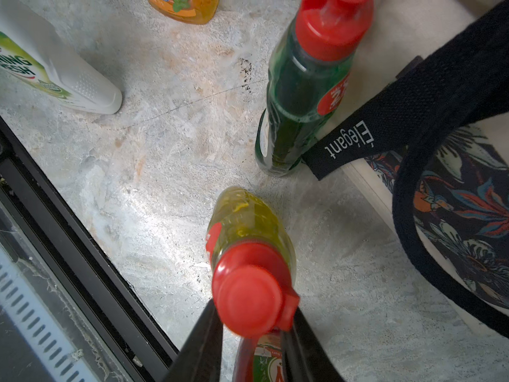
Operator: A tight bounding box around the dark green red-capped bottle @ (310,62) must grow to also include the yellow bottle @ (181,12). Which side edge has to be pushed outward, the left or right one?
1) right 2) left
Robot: 2)
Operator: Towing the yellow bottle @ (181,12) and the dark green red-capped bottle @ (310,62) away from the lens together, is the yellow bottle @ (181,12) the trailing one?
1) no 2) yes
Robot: 1)
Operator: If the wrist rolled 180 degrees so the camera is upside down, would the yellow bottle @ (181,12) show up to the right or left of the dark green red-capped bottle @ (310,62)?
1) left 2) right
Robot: 2)
